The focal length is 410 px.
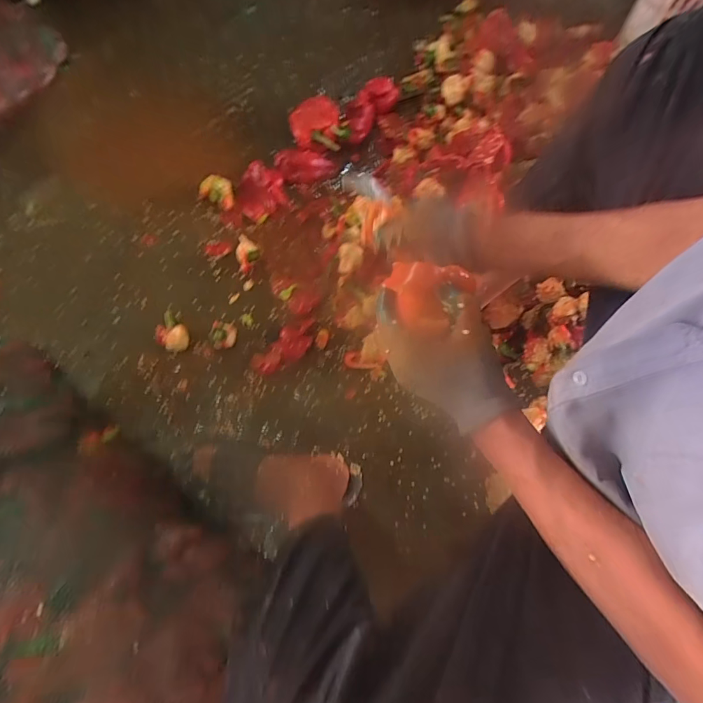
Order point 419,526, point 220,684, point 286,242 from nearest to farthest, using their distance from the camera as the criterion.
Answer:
point 220,684
point 419,526
point 286,242

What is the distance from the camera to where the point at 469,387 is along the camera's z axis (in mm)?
375

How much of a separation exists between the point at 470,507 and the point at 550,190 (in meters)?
0.50

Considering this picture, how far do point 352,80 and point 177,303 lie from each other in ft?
2.40

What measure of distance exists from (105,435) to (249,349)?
267 millimetres

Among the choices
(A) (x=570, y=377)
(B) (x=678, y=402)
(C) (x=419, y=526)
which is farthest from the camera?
(C) (x=419, y=526)

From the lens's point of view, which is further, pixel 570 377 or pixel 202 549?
pixel 202 549

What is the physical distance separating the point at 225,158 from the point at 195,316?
17.92 inches

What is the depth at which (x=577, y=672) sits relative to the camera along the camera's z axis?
30.1 cm

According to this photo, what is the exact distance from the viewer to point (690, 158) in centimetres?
41.7

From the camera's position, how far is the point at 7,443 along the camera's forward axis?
58.7 centimetres

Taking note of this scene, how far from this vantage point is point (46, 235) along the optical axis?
2.773 ft

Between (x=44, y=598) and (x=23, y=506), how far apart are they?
0.387 feet

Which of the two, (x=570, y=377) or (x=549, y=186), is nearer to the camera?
(x=570, y=377)

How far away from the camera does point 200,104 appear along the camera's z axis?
895 millimetres

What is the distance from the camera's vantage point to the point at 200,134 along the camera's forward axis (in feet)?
3.07

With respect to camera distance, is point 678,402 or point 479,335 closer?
point 678,402

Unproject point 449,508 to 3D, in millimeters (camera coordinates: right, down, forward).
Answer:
(164, 263, 686)

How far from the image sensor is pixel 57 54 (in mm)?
961

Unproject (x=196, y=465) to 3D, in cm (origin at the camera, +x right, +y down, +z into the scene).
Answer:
(-25.1, 18.4, 66.4)

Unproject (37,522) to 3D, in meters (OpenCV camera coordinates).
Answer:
(-0.405, 0.221, 0.529)

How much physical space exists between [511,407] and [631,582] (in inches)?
5.88

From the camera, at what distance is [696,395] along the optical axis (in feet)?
0.90
